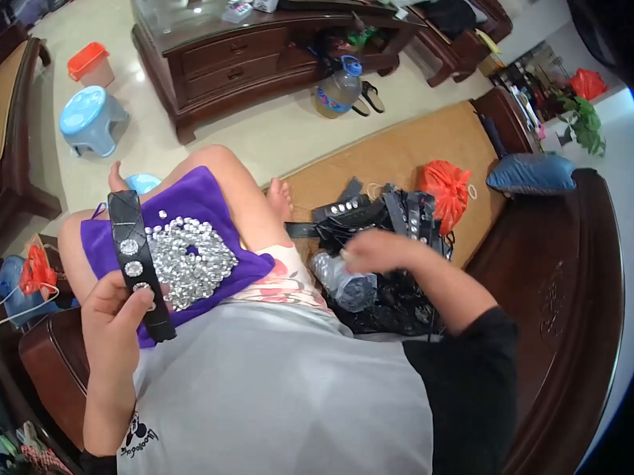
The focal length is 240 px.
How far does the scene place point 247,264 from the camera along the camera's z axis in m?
0.351

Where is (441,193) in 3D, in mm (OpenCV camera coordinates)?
(381, -130, 661)

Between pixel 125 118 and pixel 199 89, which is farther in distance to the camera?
pixel 125 118

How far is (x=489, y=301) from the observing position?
0.277 metres

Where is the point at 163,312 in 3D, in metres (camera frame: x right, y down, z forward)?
(-0.152, 0.077, 0.201)

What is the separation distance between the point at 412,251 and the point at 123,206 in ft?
1.187

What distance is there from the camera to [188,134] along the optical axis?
870mm

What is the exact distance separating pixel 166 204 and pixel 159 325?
0.655 ft

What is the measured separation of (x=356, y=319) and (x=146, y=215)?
1.543ft

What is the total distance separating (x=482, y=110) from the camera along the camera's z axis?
3.217ft

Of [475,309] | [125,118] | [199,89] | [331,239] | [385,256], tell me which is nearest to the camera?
[475,309]

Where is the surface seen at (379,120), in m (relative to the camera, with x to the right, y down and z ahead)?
(0.397, -0.696, 1.318)

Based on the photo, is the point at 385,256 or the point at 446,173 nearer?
the point at 385,256

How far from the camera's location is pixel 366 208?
64.0cm

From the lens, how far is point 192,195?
13.22 inches

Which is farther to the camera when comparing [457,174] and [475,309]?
[457,174]

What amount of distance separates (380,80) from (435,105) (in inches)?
24.99

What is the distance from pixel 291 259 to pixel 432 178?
546 mm

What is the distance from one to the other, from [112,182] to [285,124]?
822mm

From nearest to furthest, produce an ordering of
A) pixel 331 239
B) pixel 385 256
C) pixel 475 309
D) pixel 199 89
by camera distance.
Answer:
pixel 475 309, pixel 385 256, pixel 331 239, pixel 199 89

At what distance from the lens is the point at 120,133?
776mm

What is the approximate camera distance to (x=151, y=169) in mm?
862

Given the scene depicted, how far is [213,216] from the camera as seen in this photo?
13.86 inches
